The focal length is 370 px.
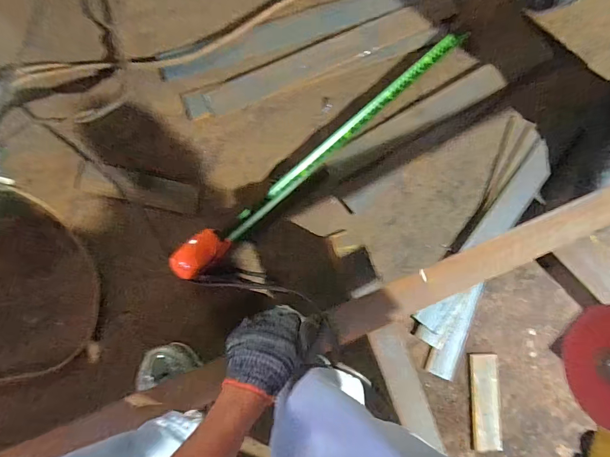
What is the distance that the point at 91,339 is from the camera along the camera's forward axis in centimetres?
58.5

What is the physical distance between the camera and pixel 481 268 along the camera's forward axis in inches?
19.48

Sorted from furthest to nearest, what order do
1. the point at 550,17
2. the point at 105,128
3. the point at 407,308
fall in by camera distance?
the point at 550,17 → the point at 105,128 → the point at 407,308

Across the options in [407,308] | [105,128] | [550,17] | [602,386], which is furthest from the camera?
[550,17]

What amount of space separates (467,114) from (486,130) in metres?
0.046

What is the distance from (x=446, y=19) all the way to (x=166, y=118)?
21.82 inches

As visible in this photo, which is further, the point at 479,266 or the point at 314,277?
the point at 314,277

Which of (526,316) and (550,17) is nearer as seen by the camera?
(526,316)

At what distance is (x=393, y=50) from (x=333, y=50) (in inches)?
4.19

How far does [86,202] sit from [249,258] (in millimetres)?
270

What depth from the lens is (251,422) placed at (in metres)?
0.403

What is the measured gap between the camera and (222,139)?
626 mm

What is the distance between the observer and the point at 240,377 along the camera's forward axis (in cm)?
43.0

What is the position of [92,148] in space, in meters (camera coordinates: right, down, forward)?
(-0.338, -0.127, 0.604)

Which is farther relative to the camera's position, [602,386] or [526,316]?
[526,316]

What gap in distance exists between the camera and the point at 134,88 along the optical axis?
61.6 cm

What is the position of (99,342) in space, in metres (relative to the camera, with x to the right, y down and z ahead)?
(-0.318, 0.178, 0.590)

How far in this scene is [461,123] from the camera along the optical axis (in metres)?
0.659

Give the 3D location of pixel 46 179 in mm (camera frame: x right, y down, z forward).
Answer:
(-401, -77, 593)

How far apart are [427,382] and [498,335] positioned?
0.511 feet

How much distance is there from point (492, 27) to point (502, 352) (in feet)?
1.982

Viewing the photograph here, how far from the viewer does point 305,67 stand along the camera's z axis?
0.651 meters

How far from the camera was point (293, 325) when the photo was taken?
0.459 meters
